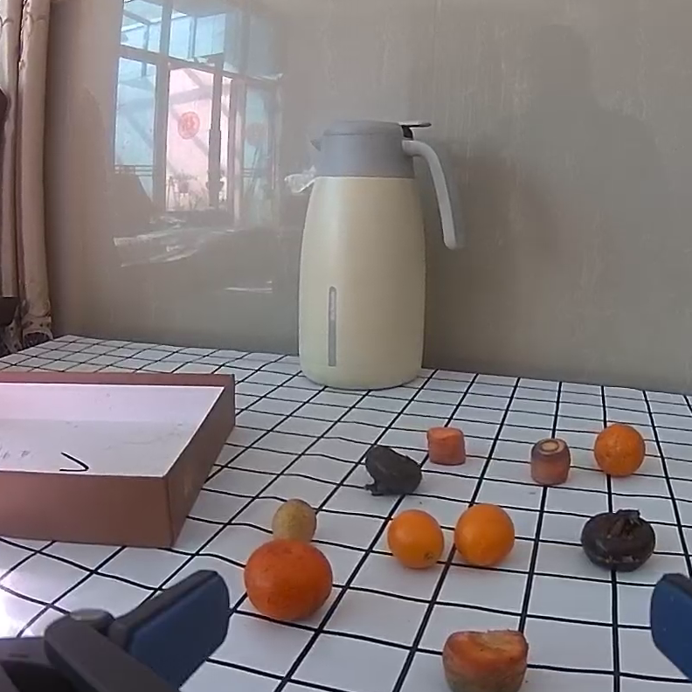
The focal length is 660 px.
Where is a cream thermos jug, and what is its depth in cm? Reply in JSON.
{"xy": [363, 231], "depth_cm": 61.2}
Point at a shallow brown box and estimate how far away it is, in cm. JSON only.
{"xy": [44, 455], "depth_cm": 45.7}
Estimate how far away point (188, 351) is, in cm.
77.7
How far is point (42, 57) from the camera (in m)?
0.73
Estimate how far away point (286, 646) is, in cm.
28.7
